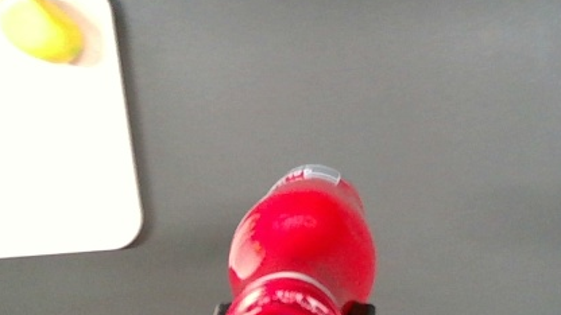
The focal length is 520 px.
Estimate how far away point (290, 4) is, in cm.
48.6
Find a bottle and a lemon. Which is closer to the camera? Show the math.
Bottle: at (302, 255), depth ≈ 13.5 cm
Lemon: at (35, 24), depth ≈ 46.8 cm
Comparison: 13.5 < 46.8
Closer to the camera: bottle
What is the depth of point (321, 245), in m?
0.140
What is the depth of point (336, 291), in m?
0.134
